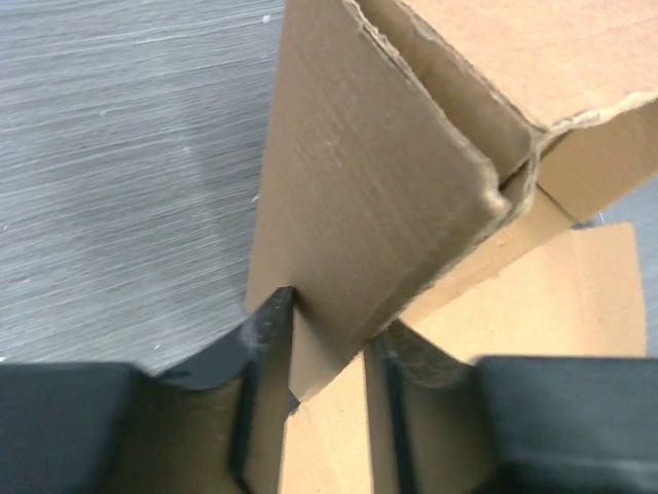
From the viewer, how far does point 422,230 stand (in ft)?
0.267

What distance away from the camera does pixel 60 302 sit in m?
0.247

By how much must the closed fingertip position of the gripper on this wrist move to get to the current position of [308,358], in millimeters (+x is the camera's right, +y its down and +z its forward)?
(-6, 29, 18)

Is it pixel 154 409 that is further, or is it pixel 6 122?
pixel 6 122

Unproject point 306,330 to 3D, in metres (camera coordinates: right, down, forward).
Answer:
(-0.009, 0.032, 0.156)

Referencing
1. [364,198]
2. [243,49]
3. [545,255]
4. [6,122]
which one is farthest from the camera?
[545,255]

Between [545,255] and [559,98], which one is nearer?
[559,98]

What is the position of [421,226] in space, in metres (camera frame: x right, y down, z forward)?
(0.018, -0.004, 0.081)

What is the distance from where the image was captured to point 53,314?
0.246m

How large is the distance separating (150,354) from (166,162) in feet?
0.415

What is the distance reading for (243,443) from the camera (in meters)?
0.074

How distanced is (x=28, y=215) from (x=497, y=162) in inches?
10.88

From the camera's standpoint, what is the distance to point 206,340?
27.0 cm

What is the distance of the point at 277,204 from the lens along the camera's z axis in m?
0.143

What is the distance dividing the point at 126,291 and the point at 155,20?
0.182m

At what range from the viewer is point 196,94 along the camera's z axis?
273mm

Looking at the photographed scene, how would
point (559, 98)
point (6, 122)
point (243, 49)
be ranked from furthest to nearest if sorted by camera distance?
1. point (243, 49)
2. point (6, 122)
3. point (559, 98)

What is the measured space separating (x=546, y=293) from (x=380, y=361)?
291 mm

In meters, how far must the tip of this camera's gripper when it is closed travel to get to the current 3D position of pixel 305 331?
0.019

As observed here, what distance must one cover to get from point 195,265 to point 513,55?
0.237m

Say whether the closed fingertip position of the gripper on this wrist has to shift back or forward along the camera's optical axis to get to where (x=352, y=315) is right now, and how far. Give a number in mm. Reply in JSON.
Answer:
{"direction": "back", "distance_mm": 29}

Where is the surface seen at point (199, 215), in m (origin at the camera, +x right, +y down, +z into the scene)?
(-0.087, -0.023, 0.271)

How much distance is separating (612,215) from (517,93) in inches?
15.05

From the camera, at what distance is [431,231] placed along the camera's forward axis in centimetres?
7.9

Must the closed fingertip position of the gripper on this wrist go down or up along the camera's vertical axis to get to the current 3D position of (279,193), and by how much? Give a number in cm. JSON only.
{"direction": "up", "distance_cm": 3.6}

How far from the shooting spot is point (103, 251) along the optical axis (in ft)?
0.835

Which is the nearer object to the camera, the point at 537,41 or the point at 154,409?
the point at 154,409
